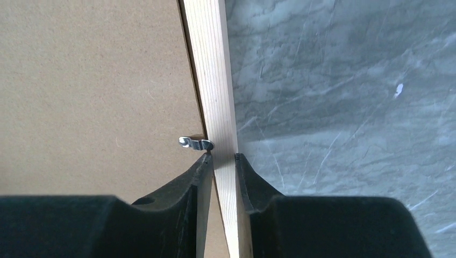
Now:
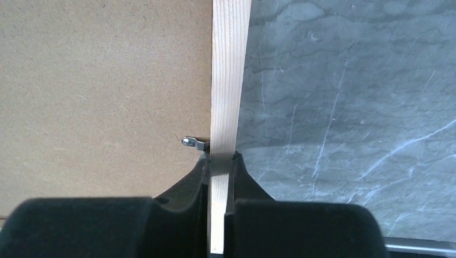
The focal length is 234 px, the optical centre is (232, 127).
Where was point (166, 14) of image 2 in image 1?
hidden
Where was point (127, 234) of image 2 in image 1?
on the gripper
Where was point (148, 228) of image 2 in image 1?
on the gripper
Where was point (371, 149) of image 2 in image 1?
hidden
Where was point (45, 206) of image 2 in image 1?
on the gripper
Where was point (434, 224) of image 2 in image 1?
out of view
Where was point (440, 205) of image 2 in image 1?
out of view
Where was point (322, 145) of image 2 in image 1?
hidden
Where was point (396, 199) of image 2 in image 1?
out of view
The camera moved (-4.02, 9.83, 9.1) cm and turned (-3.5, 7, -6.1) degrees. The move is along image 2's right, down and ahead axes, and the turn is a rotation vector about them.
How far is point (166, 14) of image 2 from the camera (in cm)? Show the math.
Same point in image 1: hidden, so can't triangulate
Estimated depth ~ 11.0 cm
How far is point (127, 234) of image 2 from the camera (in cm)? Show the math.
Same point in image 1: it moves with the camera, so can't triangulate
Estimated depth ~ 3.0 cm
